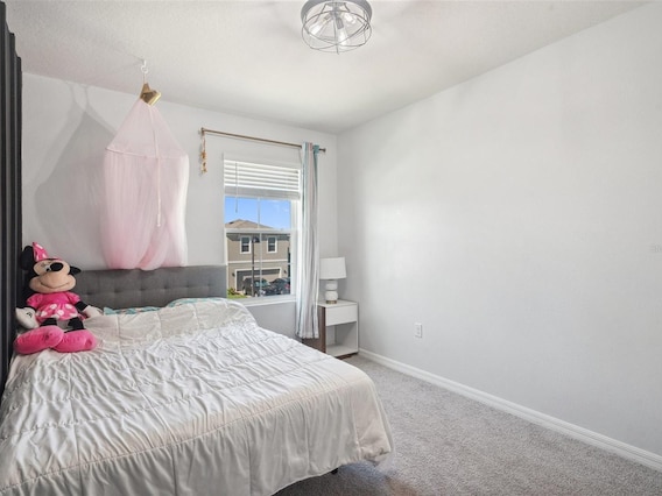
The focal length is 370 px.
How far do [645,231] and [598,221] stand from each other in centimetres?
22

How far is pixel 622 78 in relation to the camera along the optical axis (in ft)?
7.09

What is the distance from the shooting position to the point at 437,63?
8.65 ft

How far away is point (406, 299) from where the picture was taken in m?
3.51

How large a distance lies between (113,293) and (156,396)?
63.5 inches

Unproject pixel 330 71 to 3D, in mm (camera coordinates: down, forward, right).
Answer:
(-1284, 2708, -7)

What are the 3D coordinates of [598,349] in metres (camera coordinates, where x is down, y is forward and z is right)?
(0.61, 2.28, 1.60)

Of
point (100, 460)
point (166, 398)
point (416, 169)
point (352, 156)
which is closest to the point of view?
point (100, 460)

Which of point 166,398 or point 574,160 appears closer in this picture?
point 166,398

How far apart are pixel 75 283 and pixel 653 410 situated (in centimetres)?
369

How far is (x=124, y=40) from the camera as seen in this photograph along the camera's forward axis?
7.32 feet

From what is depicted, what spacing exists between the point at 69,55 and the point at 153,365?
2099 millimetres

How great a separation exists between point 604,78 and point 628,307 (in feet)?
4.38

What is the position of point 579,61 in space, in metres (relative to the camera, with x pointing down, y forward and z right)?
(-1.14, 2.32, 1.52)

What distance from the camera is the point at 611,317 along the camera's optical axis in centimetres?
222

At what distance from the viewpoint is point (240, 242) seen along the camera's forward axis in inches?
145

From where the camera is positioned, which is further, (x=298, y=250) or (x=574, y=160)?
(x=298, y=250)

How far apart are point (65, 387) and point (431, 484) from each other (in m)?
1.82

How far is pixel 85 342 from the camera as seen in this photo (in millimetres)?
2148

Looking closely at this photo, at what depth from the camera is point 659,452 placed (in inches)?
81.0

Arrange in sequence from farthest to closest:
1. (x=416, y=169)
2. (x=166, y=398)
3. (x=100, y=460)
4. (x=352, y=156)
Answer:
(x=352, y=156) > (x=416, y=169) > (x=166, y=398) > (x=100, y=460)

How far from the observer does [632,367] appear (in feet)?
7.06

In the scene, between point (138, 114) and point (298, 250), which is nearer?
point (138, 114)
